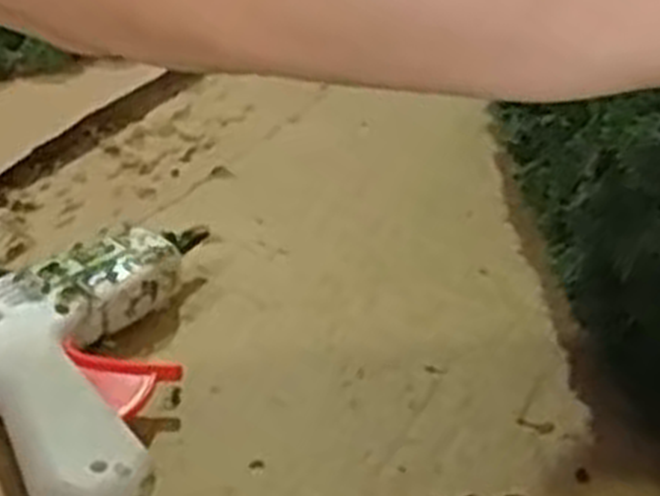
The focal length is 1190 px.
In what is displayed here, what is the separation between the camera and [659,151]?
0.365 metres

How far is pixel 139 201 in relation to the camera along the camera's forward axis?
0.532 m

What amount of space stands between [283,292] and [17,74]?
0.222 meters

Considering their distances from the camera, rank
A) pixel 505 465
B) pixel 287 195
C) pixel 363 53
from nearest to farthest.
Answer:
pixel 363 53, pixel 505 465, pixel 287 195

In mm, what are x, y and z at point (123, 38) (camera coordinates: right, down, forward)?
(-46, -46, 263)

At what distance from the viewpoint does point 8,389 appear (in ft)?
1.231

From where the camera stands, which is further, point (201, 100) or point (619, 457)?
point (201, 100)

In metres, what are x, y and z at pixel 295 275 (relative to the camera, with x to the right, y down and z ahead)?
(-0.014, 0.011, 0.480)

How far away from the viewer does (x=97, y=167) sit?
1.815 ft

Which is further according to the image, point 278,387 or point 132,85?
point 132,85

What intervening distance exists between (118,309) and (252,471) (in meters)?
0.084

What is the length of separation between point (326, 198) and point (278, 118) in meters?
0.088

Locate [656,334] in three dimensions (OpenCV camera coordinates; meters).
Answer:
(0.103, 0.028, 0.374)

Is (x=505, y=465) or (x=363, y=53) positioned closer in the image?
(x=363, y=53)

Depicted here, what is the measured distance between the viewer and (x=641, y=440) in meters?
0.397

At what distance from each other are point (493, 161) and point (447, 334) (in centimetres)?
15.0

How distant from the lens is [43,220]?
51.6 cm

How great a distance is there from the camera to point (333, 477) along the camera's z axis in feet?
1.248

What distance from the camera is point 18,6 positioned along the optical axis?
0.262 metres

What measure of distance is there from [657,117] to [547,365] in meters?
0.108

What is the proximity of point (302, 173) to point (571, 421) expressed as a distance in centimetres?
19.8

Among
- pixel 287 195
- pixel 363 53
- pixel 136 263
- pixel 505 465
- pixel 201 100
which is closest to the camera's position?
pixel 363 53

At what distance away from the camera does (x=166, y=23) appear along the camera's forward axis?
0.840 feet
